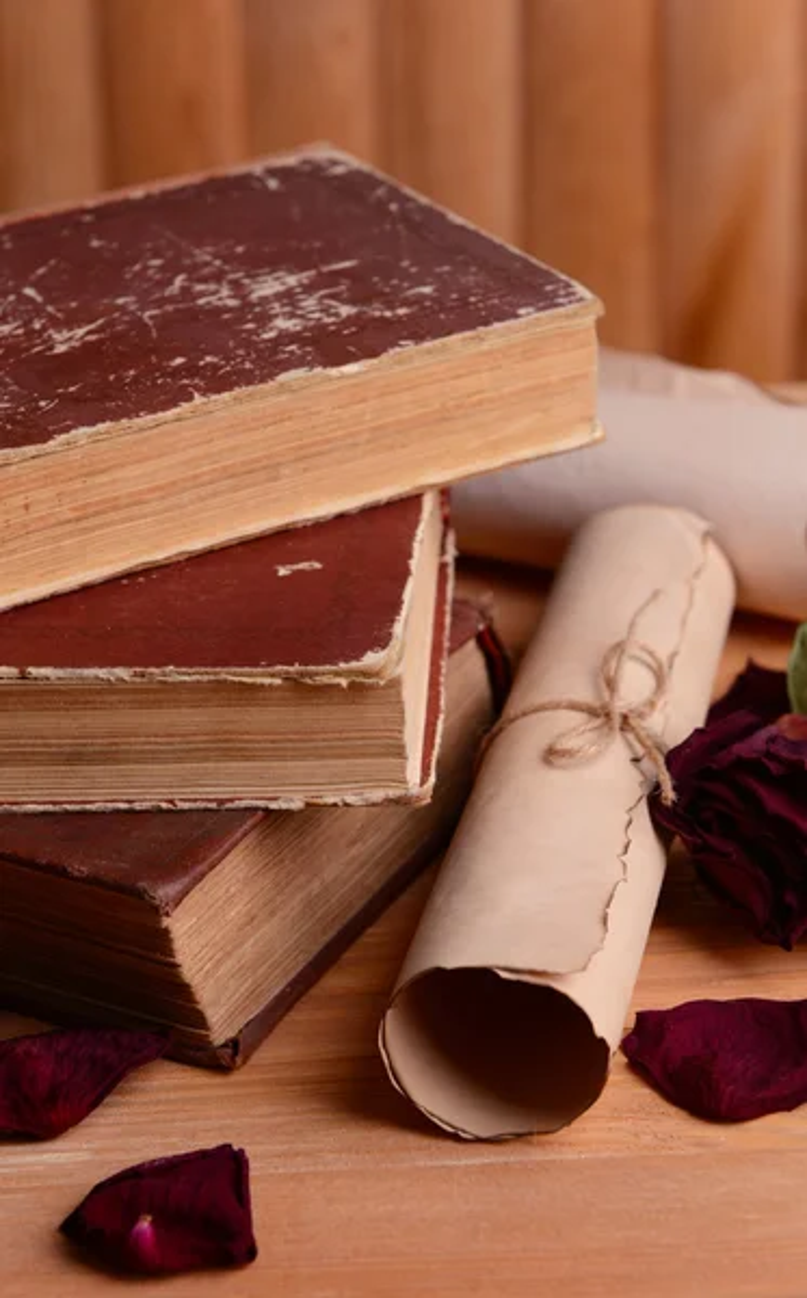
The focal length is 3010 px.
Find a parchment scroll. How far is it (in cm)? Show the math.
Position in the image: (559, 844)
Edges: (464, 1134), (667, 511)
Span in pixels = √((667 - 464)² + (1134 - 511)²) = 655 px
Physical span ≈ 14.4 cm
Depth = focal length · physical span / span in pixels = 3010 · 14.4 / 655 = 66.2 cm
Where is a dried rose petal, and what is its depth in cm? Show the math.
Position in the image: (169, 1214)
Edges: (63, 1234), (247, 1199)
Span in pixels = √((247 - 63)² + (1234 - 1199)²) = 187 px
Physical span ≈ 3.8 cm
Depth = focal length · physical span / span in pixels = 3010 · 3.8 / 187 = 61.2 cm
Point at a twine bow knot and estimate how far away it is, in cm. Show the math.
Position in the image: (606, 717)
Edges: (481, 756), (665, 695)
Span in pixels = √((665 - 481)² + (756 - 695)²) = 194 px
Physical span ≈ 4.6 cm
Depth = focal length · physical span / span in pixels = 3010 · 4.6 / 194 = 71.4 cm
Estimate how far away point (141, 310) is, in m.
0.747
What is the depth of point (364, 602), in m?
0.678
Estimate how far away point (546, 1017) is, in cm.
66.0
